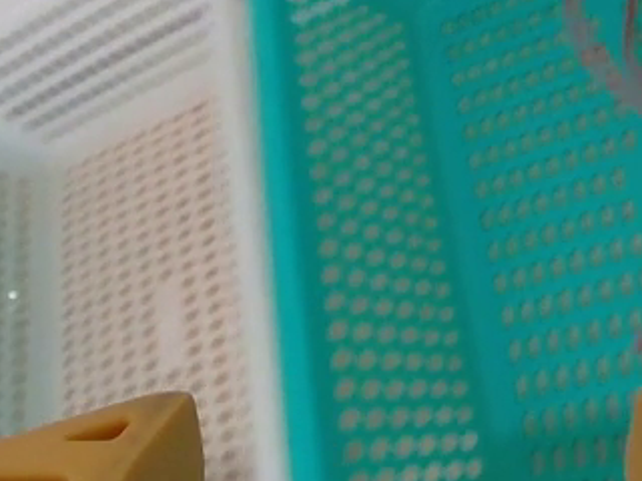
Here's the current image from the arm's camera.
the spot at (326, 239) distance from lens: 307 millimeters
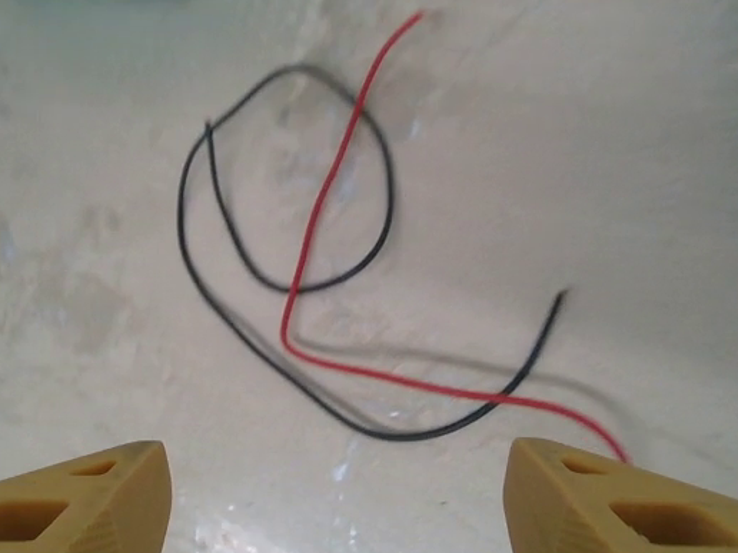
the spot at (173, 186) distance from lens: 305 millimeters
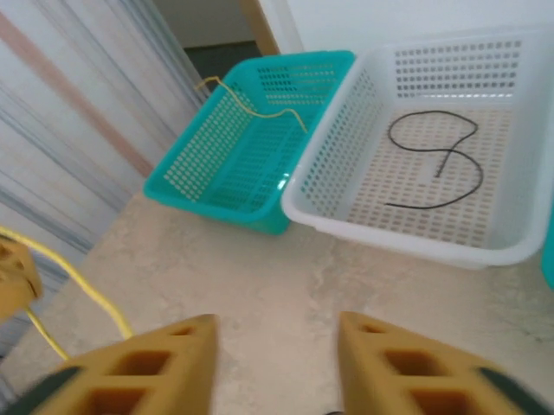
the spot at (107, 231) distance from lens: 715 millimeters
